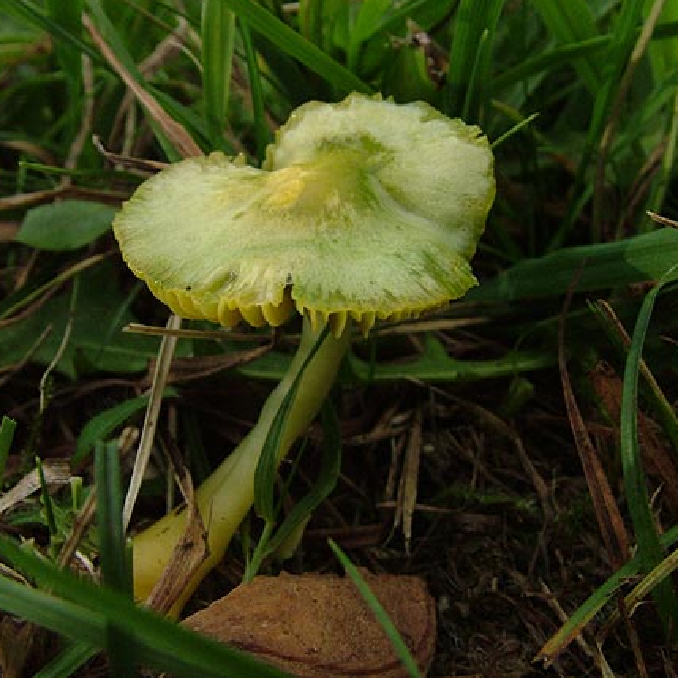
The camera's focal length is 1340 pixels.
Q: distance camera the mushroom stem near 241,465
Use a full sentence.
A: The mushroom stem near 241,465 has a depth from the camera of 147 mm.
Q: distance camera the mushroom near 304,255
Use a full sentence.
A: The mushroom near 304,255 has a depth from the camera of 134 mm.
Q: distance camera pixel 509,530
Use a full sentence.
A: Pixel 509,530 has a depth from the camera of 151 mm.
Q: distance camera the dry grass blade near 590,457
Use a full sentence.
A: The dry grass blade near 590,457 has a depth from the camera of 142 mm.
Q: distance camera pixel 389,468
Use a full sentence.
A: Pixel 389,468 has a depth from the camera of 158 mm.
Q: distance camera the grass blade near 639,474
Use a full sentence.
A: The grass blade near 639,474 has a depth from the camera of 132 mm.
